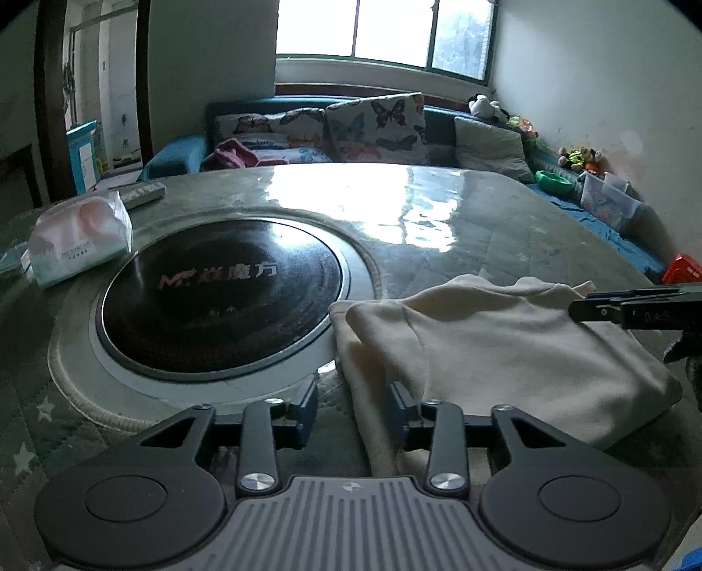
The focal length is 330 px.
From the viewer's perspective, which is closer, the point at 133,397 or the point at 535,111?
the point at 133,397

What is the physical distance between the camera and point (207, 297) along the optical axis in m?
0.257

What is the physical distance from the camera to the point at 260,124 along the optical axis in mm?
1515

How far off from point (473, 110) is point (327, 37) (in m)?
1.344

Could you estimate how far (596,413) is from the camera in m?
0.154

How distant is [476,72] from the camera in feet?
8.025

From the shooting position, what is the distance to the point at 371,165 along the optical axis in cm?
58.6

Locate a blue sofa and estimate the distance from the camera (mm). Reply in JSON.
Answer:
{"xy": [175, 158], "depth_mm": 1054}

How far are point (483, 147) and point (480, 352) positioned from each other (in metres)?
2.228

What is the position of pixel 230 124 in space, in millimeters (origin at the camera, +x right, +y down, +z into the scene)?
(-673, -997, 1478)

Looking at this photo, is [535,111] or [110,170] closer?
[535,111]

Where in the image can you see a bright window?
[386, 31]

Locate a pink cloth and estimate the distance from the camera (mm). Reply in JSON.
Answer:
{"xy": [232, 153], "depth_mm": 1320}

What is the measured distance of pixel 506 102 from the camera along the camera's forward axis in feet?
7.813

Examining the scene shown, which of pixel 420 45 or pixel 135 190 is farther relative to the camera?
pixel 420 45

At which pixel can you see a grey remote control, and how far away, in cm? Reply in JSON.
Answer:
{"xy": [140, 193], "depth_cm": 39.5}

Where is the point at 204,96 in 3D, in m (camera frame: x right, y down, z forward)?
(-0.883, -1.246, 1.477)

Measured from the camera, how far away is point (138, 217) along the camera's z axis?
1.210ft

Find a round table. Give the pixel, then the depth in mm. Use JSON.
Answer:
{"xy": [504, 229], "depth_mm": 418}

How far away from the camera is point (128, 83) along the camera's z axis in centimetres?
251.9

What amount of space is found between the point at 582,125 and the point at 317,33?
2212mm

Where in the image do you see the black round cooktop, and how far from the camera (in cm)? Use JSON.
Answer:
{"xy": [219, 302], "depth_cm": 25.4}

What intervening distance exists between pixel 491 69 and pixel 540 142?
1116mm
